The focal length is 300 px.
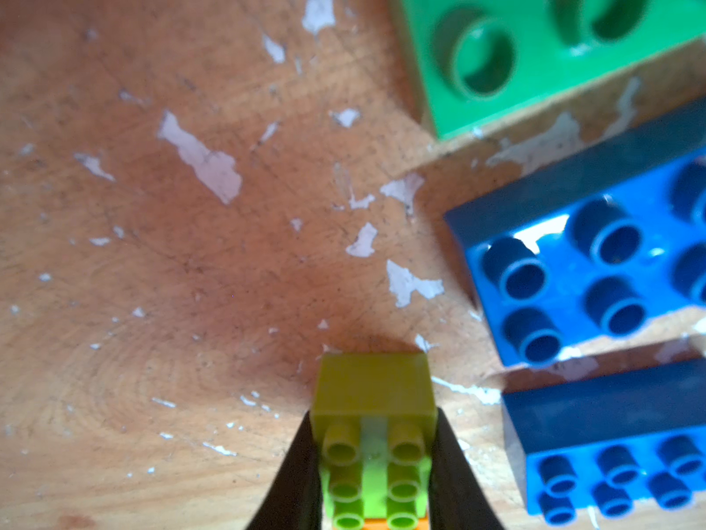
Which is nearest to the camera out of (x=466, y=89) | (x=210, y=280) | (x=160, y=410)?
(x=466, y=89)

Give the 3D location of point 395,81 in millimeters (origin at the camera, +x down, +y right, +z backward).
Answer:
(-34, 8, -57)

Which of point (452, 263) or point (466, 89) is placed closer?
point (466, 89)

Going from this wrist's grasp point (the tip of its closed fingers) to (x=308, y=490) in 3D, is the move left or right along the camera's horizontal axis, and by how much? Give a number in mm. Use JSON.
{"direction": "left", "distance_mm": 18}

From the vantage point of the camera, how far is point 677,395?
0.078 metres

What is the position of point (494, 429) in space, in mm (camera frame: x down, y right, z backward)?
(55, 51, -103)

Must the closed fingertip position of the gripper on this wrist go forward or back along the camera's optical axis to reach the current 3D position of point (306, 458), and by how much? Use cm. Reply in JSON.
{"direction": "back", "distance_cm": 2.0}

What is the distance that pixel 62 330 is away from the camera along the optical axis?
0.091 m

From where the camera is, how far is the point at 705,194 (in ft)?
0.135

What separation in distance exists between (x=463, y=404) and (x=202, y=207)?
9.5 cm

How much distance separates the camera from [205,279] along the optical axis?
8.0cm

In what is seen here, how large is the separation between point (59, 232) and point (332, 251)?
0.065m

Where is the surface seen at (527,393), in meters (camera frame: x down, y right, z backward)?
(0.039, 0.057, -0.093)

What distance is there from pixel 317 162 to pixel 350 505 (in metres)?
0.091

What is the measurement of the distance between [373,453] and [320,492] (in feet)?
0.064

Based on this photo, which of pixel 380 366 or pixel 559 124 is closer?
pixel 559 124

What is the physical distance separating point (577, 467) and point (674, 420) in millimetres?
28

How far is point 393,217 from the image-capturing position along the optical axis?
0.228ft

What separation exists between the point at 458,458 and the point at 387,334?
3.3cm

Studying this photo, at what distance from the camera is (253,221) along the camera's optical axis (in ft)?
0.237

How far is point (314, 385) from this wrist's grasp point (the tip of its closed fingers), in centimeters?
2.4

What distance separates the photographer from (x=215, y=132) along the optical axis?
63 mm

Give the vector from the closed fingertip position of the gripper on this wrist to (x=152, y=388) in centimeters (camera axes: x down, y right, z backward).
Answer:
(-1.1, -7.1, -0.5)

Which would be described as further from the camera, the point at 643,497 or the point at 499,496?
the point at 499,496

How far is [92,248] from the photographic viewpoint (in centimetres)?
7.8

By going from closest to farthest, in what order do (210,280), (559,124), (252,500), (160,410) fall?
(559,124)
(210,280)
(160,410)
(252,500)

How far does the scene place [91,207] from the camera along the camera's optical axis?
0.073 meters
